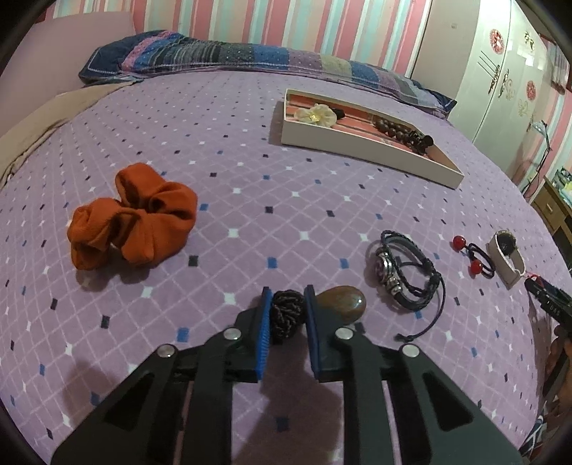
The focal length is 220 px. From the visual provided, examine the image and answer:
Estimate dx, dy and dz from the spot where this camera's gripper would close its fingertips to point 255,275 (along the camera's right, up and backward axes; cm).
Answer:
(-1.9, 0.9, -0.7)

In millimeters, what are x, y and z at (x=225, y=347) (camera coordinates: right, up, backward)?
(-21, -39, -66)

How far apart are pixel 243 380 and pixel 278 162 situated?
22.1 centimetres

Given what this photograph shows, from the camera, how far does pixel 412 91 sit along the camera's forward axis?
984 millimetres

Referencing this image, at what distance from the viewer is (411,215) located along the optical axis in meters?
0.215

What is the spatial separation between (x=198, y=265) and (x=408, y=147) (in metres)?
0.453

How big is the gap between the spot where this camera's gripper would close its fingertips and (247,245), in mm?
43

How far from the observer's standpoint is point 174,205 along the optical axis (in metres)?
0.122

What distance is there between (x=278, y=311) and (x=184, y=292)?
0.061 m

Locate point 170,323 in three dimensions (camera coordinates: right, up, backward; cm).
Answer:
(-6.5, -5.0, -10.5)

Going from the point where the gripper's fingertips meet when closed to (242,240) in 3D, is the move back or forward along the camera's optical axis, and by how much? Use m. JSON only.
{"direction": "forward", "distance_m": 0.024}

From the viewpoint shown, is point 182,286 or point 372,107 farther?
point 372,107

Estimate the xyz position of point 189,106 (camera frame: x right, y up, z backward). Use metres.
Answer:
(-0.193, 0.256, -0.356)

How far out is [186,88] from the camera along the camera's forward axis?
0.470 meters

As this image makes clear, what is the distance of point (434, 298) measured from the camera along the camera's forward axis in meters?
0.145

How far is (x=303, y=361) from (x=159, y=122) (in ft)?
1.256

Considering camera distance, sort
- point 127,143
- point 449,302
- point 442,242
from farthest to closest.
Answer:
point 127,143
point 442,242
point 449,302

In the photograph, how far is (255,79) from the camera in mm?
631

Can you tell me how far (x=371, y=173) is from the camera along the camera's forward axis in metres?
0.266

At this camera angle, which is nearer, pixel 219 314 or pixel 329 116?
pixel 219 314

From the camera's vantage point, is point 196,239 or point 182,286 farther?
point 196,239

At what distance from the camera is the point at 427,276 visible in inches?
6.28

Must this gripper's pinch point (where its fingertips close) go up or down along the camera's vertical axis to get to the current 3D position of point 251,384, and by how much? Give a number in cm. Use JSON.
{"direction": "down", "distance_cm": 4.1}

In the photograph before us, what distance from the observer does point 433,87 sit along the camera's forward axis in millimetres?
1093

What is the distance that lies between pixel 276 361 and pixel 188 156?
8.71 inches

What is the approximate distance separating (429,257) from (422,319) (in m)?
0.069

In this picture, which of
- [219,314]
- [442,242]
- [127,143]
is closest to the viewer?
[219,314]
